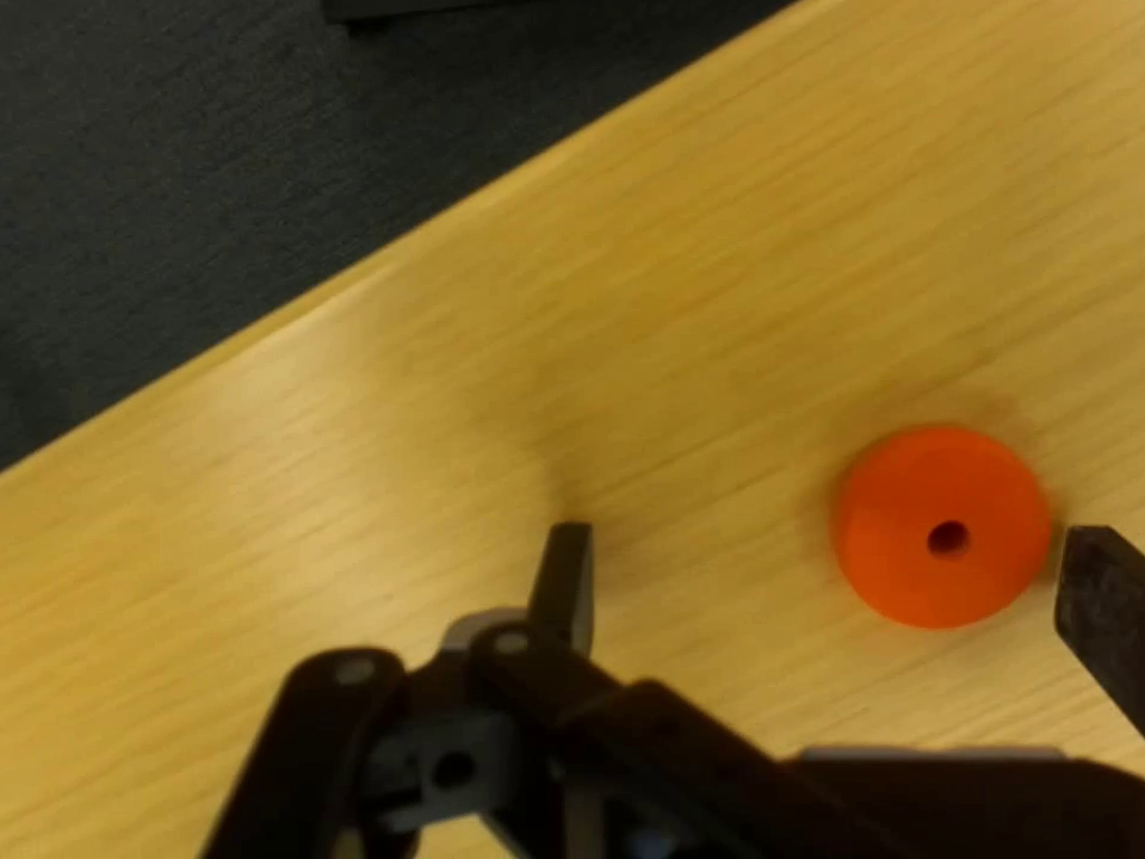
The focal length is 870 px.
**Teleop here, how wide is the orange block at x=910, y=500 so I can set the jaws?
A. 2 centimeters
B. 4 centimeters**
B.

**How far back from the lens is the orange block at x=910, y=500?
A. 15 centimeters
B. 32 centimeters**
A.

